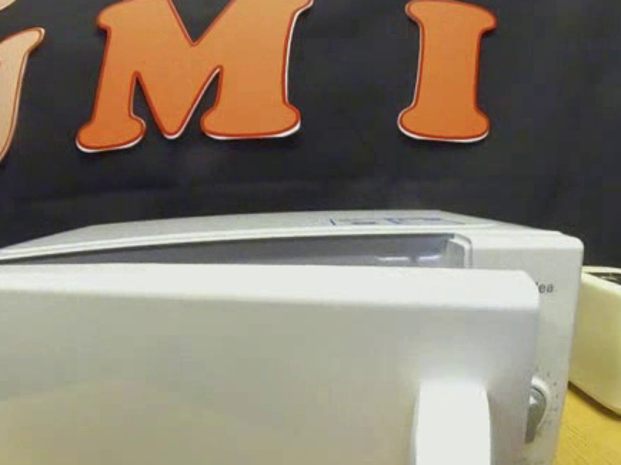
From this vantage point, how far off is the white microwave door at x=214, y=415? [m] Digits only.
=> 0.150
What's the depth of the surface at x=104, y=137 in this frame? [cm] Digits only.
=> 67.8
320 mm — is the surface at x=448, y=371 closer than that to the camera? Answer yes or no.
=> Yes.
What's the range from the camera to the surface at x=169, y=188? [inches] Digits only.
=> 27.4
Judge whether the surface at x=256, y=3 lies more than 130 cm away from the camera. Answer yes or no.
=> No.
